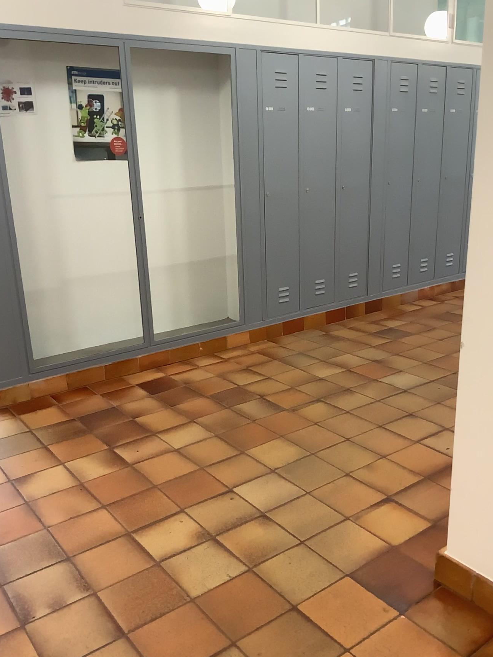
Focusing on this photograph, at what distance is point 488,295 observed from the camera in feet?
5.84

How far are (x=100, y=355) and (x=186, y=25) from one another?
2312 mm

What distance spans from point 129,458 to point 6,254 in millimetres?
1490

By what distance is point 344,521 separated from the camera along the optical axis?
2.51 metres

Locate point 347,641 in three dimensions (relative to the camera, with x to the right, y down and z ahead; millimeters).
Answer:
(315, 977, 1895)

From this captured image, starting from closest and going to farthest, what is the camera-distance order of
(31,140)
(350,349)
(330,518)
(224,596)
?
(224,596) → (330,518) → (31,140) → (350,349)

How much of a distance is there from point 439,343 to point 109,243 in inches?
101

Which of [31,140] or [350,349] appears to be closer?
[31,140]

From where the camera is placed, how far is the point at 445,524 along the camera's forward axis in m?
2.42

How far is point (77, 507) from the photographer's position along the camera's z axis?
8.79 ft

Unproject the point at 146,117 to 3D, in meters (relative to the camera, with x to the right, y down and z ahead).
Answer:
(-0.71, -1.50, 4.32)

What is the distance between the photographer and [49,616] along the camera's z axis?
206cm

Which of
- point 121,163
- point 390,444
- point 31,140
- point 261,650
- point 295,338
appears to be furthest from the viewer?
point 295,338

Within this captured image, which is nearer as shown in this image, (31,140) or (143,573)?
(143,573)

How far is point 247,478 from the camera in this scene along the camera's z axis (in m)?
2.87

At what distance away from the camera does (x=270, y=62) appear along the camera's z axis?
14.6 feet

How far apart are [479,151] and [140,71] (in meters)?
3.14

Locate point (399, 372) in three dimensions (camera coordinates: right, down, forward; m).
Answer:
(1.03, 0.30, 4.09)

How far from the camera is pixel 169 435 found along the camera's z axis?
3.32 m

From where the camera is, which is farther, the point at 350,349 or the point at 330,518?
the point at 350,349

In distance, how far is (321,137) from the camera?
16.1 feet

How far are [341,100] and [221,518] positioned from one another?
367cm

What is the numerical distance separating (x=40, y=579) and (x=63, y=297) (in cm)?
243
